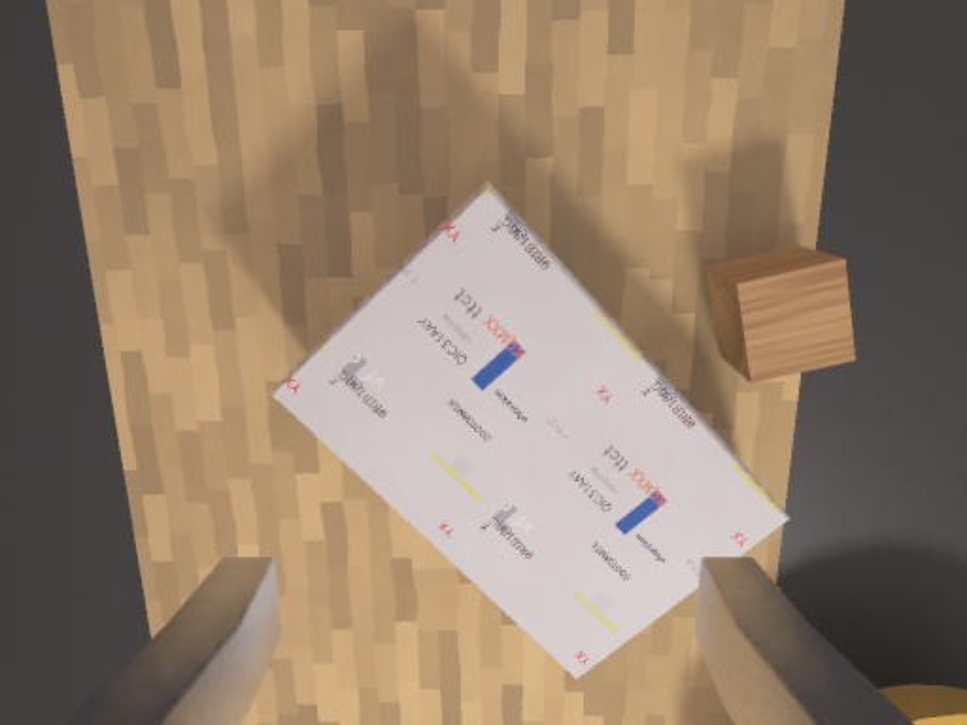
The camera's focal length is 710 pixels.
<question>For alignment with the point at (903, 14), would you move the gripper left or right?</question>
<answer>Right, that's it.</answer>
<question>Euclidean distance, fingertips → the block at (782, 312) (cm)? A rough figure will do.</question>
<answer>14 cm.</answer>
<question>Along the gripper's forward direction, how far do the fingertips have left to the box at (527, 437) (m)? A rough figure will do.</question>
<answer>Estimated 0.09 m.</answer>
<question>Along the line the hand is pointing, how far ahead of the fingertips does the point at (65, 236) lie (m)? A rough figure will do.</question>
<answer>0.14 m in the pointing direction.</answer>
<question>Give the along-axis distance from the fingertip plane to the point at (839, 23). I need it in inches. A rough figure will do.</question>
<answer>Looks like 5 in.</answer>
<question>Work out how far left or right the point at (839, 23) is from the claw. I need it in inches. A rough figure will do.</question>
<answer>Looks like 4 in right.</answer>
